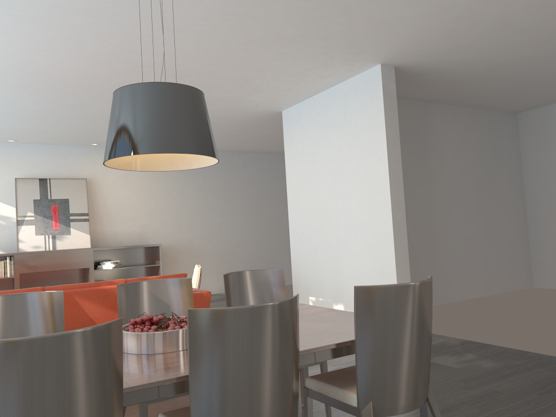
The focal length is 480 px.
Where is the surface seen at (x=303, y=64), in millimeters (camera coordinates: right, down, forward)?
(291, -1612, 5544)

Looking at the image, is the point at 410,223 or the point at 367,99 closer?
the point at 367,99

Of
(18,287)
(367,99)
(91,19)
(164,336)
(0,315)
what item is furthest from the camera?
(18,287)

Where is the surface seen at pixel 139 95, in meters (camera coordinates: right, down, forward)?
(-0.63, -0.50, 2.21)

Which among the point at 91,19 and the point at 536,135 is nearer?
the point at 91,19

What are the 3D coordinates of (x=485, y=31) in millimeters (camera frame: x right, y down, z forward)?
(2113, -1760, 4912)

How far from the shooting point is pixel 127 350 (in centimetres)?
219

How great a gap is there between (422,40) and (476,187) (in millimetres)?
3723

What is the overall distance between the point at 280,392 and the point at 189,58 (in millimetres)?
4176

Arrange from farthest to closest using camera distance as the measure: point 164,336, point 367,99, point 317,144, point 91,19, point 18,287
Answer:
1. point 18,287
2. point 317,144
3. point 367,99
4. point 91,19
5. point 164,336

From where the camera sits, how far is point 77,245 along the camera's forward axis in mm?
8810

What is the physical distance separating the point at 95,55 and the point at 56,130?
3529 millimetres

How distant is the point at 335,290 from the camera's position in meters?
6.50

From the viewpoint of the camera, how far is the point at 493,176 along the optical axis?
27.1ft

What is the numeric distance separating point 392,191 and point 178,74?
2845mm

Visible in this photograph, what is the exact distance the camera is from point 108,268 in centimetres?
875

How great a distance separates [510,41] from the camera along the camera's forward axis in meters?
5.22

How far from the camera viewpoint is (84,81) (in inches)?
224

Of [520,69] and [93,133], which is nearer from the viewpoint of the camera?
[520,69]

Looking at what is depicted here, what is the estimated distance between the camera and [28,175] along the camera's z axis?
8.82m

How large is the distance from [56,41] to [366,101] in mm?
3464

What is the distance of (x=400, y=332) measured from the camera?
2092mm

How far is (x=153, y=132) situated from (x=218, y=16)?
96.3 inches
